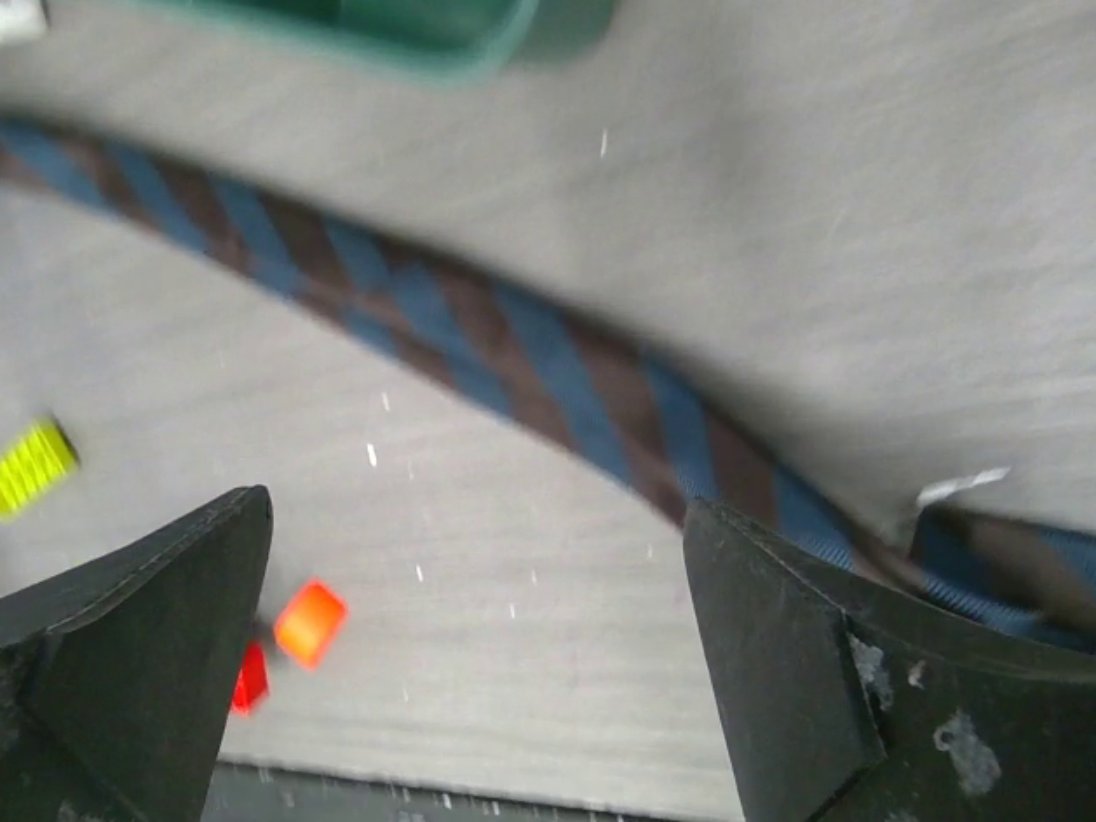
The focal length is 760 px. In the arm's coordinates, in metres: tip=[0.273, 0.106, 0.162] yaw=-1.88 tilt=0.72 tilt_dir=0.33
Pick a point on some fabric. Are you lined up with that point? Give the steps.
Fabric: pixel (1065, 587)
Going straight down, the gripper lands at: (672, 352)
Gap right in the picture: about 0.132 m
Gap up in the picture: about -0.062 m
Picture right, in the arm's axes = (cos(yaw), sin(yaw)) = (cos(-1.88), sin(-1.88)) = (-0.304, -0.953)
Picture up, in the arm's axes = (-sin(yaw), cos(yaw)) = (0.953, -0.304)
Move = gap right * picture right + gap up * picture up = 0.132 * (-0.304, -0.953) + (-0.062) * (0.953, -0.304) = (-0.099, -0.107) m
Goal = tip + move = (0.273, 0.106) + (-0.099, -0.107) = (0.174, -0.001) m
Distance to move = sqrt((-0.099)^2 + (-0.107)^2) = 0.146 m
Lined up (within 0.02 m)? 0.146 >= 0.02, so no
